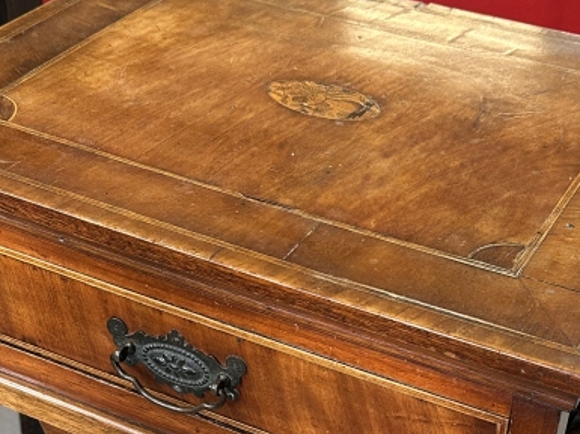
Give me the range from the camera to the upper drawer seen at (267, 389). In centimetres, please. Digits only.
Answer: 112.5
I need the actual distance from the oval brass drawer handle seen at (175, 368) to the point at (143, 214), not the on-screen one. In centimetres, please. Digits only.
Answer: 10.0
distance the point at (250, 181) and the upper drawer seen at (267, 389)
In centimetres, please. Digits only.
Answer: 13.4
